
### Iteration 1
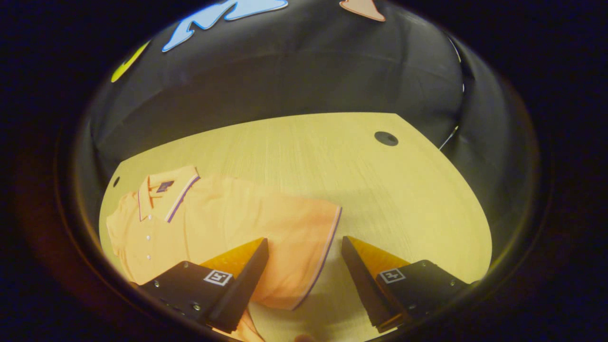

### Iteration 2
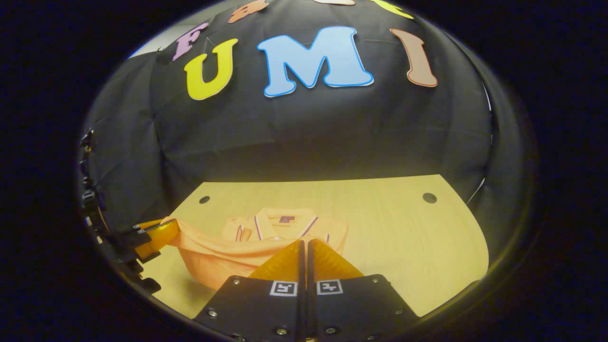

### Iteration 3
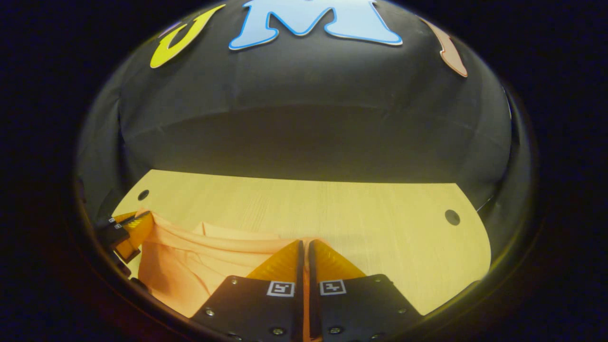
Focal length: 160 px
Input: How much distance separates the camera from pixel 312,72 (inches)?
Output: 8.0 inches.
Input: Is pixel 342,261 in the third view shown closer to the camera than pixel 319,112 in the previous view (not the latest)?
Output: Yep.
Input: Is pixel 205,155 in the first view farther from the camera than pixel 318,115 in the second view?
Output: Nope.
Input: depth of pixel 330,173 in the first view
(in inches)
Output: 7.7 inches.
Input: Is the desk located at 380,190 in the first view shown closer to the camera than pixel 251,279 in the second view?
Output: Nope.
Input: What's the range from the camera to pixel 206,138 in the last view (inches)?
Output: 11.1 inches.
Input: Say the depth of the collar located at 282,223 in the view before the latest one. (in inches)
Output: 14.2 inches.
